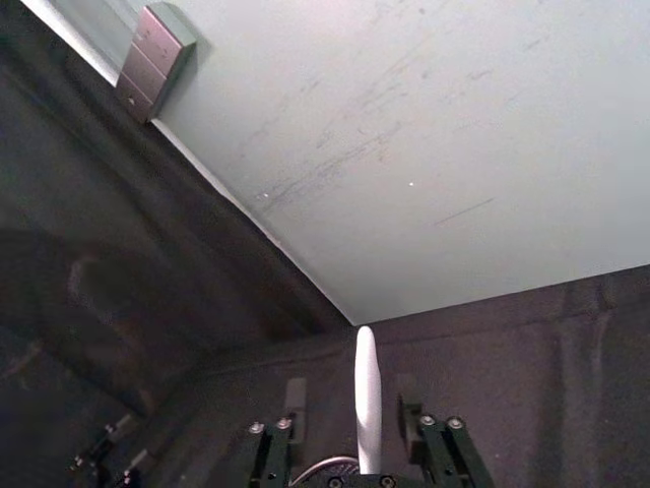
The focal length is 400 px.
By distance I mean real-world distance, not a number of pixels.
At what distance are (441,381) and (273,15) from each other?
23.42 inches

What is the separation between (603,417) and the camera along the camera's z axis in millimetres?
246

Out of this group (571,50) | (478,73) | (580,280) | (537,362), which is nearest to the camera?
(537,362)

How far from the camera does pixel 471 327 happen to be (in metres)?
0.38

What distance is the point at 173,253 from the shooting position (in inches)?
37.30

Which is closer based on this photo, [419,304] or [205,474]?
[205,474]

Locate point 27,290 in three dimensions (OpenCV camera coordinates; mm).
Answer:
(-615, 95, 822)

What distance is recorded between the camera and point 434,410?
13.51 inches

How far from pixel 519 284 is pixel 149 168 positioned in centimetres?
82.9

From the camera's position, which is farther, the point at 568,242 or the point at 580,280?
the point at 568,242

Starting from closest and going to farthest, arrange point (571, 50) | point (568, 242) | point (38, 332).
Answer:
point (571, 50), point (568, 242), point (38, 332)

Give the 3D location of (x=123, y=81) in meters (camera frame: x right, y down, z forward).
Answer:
(-0.429, -0.347, 0.846)

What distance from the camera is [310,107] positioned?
0.72 meters

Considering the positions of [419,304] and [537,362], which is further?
[419,304]

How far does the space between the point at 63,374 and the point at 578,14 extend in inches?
42.12

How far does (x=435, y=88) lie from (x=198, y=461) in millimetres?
640

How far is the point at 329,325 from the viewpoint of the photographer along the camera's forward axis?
3.439 ft

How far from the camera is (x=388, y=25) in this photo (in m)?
0.57

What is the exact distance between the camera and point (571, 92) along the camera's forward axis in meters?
0.52

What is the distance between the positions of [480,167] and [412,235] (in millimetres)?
204

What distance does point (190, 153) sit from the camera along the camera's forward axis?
3.110 ft

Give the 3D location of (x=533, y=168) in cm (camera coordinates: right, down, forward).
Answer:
(31.9, -11.6, 60.6)

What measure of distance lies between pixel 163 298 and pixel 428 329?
72.1 centimetres
